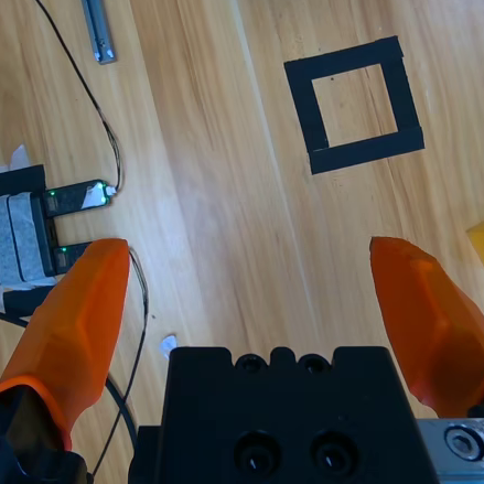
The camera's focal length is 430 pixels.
how wide the tape square is? In cm, please.
10 centimetres

depth from camera for the tape square
In cm, please.
38 centimetres

